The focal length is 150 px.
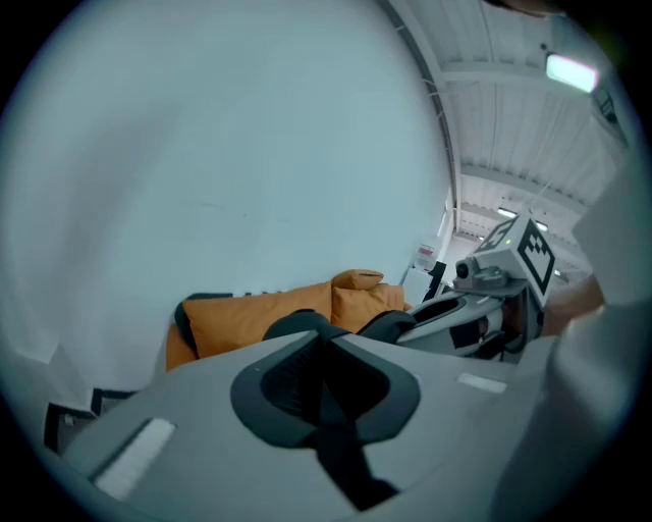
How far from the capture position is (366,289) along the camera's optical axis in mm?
889

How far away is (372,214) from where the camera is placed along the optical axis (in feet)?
3.07

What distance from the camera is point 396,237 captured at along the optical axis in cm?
131.1

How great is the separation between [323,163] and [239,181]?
350 millimetres

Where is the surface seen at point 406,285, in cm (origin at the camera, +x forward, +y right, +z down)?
(177.3, 103.0, 33.7)

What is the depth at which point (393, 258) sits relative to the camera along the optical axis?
1.41 m

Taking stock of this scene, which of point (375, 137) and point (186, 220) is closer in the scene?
point (186, 220)

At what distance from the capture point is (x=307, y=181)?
1.875 ft

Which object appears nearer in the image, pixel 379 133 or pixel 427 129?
pixel 379 133

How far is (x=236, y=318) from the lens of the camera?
1.229ft

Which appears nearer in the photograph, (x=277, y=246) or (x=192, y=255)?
(x=192, y=255)

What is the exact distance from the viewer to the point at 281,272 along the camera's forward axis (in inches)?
24.87

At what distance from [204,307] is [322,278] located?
0.57 meters

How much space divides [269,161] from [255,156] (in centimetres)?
5.1

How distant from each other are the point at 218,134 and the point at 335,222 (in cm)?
59.2

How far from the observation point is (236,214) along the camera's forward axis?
446 millimetres

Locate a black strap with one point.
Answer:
(345,464)

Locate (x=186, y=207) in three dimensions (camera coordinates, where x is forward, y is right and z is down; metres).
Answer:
(0.339, -0.393, -0.148)
